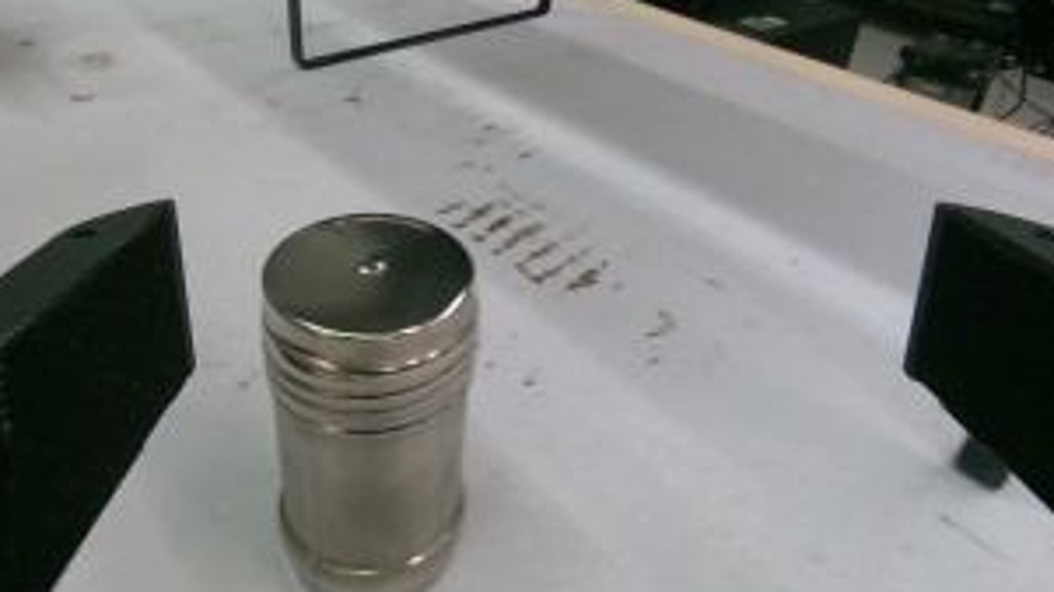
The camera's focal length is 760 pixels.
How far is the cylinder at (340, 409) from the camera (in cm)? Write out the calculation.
Physical size: about 3.7 cm
Edge pixels: (274, 409), (463, 409)
Size in the image = 463 - 274 = 189 px
Depth = focal length * physical size / size in the image = 760 * 3.7 / 189 = 14.9 cm
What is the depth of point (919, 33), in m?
2.704
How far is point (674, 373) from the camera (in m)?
0.237
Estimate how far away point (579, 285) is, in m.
0.272
